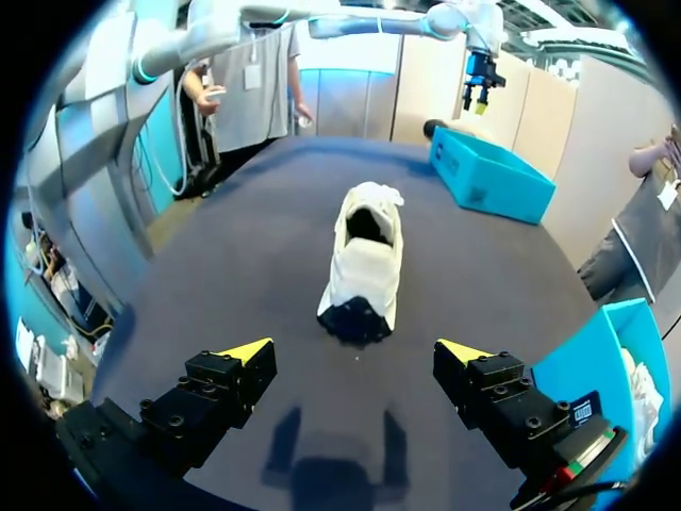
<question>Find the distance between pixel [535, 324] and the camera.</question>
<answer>0.267 meters, roughly.</answer>
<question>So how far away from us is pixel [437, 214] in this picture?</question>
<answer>I'd estimate 0.467 meters.</answer>
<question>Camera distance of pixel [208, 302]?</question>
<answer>That's 0.260 meters.</answer>
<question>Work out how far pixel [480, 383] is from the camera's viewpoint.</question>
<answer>About 0.060 meters from the camera.</answer>
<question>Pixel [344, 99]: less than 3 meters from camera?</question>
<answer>yep</answer>
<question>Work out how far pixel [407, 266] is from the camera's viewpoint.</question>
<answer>Maybe 0.341 meters.</answer>
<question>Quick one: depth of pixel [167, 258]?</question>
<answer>Roughly 0.309 meters.</answer>
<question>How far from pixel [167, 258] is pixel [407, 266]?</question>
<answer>Close to 0.431 meters.</answer>
